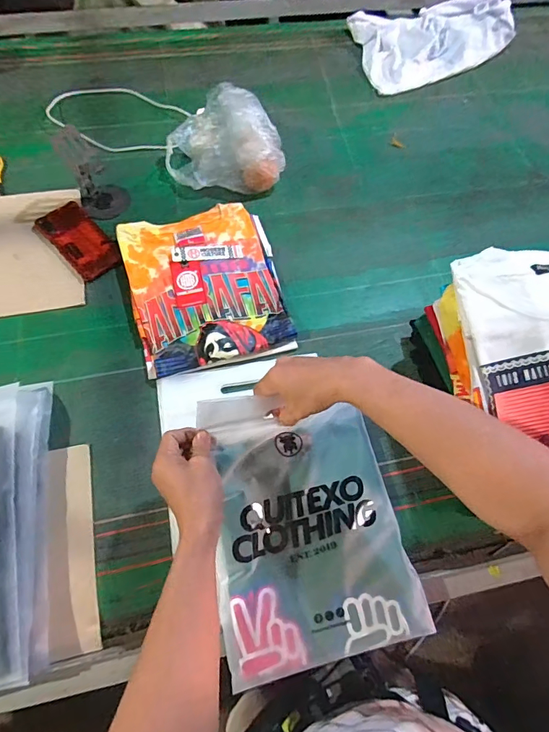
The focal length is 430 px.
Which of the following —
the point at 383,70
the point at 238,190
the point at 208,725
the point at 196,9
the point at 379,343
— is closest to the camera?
the point at 208,725

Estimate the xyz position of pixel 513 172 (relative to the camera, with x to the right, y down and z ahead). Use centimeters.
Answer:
(47.6, -38.3, 85.7)

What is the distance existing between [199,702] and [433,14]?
1423 mm

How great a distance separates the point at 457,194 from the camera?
0.822m

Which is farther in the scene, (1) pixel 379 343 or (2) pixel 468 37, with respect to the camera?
(2) pixel 468 37

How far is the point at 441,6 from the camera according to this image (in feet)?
3.541

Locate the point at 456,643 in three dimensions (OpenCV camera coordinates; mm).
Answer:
(512, 780, 1187)

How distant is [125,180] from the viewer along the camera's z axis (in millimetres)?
832

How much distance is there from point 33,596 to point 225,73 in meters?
1.102

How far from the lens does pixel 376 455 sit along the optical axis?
2.005 ft

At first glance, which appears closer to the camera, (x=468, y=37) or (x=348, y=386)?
(x=348, y=386)

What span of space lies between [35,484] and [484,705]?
1274 mm

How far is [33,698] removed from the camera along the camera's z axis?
1.645 ft

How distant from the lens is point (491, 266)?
1.758 ft

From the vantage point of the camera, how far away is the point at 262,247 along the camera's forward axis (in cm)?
74.5

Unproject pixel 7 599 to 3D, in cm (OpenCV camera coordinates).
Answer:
(-29.8, 26.2, 48.1)

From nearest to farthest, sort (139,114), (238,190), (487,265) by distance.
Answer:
(487,265), (238,190), (139,114)

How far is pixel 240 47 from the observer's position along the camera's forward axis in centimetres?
103.5

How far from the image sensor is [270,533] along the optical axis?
543 mm

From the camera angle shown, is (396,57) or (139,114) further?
(396,57)

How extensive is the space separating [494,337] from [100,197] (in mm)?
713

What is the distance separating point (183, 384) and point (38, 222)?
1.382 ft

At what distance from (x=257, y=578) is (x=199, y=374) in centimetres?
28.9
